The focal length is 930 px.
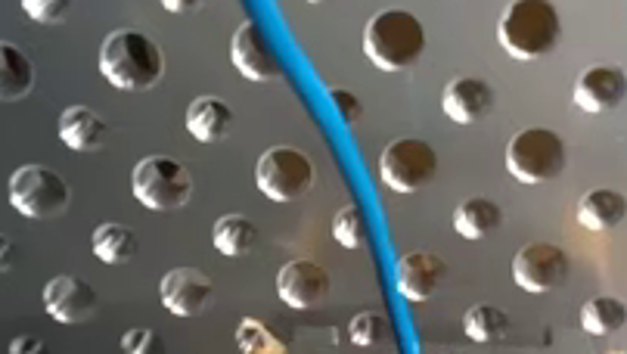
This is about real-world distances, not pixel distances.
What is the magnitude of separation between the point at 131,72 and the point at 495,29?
0.057m

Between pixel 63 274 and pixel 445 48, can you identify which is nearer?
pixel 445 48

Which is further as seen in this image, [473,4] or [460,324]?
[460,324]

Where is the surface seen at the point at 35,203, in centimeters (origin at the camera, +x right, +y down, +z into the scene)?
(-4.5, 0.5, 16.1)

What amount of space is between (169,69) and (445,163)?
4.4 cm

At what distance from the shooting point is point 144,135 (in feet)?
0.498

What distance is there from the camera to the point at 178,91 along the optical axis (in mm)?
148

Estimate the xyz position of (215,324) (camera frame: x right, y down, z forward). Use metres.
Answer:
(-0.017, 0.026, 0.164)

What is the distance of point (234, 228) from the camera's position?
0.521 feet

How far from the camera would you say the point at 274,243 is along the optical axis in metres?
0.156

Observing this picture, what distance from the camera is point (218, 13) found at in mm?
143

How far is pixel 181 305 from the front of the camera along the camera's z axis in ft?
0.538

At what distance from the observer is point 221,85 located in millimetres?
147

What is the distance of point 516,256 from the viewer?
5.96 inches

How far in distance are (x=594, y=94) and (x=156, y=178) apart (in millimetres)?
72

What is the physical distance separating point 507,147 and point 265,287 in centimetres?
4.8

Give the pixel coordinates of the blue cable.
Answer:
(293, 79)
